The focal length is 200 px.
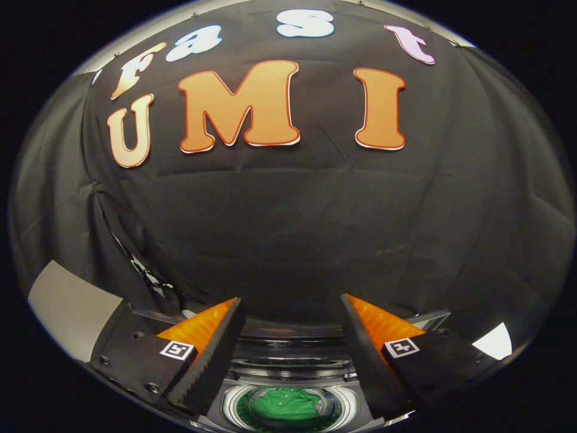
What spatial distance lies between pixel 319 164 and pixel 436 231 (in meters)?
0.54

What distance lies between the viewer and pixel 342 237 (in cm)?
65.8

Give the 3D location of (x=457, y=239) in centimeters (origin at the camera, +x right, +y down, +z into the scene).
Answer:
(71.6, 9.9, 60.0)

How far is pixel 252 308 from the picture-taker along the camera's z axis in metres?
0.91

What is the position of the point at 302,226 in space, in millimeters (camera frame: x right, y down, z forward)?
(47, 38, 652)

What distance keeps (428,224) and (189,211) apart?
894 mm

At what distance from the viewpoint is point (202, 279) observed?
85.9 centimetres

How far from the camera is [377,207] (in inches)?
23.37

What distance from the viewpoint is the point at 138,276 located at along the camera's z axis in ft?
2.73

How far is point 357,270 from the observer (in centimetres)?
72.0

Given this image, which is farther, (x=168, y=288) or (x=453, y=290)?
(x=168, y=288)

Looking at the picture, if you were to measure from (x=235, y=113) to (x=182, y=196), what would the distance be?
382 millimetres

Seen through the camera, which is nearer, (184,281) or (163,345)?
(163,345)

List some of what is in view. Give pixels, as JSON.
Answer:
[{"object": "green garment", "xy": [287, 404]}, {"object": "washing machine", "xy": [287, 367]}]

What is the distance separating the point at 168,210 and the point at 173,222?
0.07m

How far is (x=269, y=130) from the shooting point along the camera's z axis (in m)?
0.51

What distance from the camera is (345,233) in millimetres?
649

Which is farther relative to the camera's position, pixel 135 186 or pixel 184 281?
pixel 184 281
